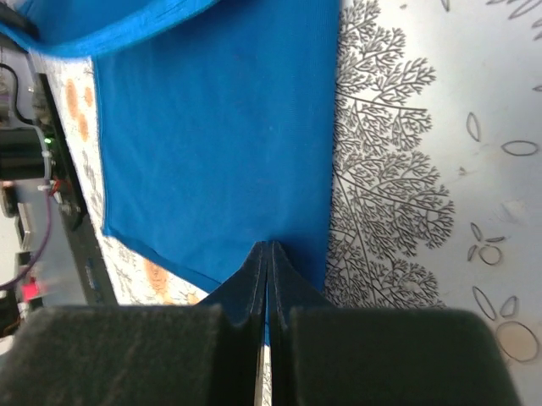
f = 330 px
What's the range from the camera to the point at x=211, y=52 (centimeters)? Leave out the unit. 15.8
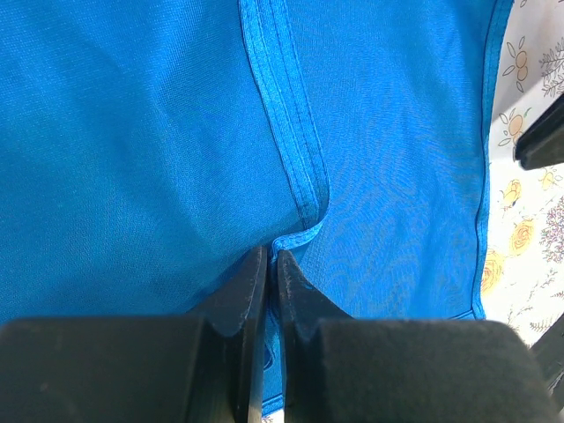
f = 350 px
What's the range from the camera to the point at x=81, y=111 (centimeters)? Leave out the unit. 11.1
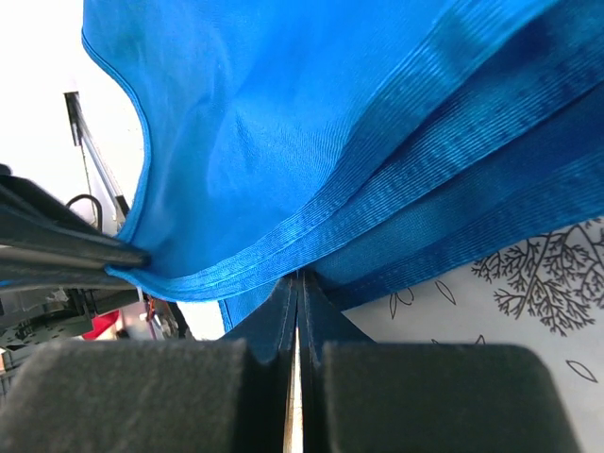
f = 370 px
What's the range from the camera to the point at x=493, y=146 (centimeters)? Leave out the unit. 7.7
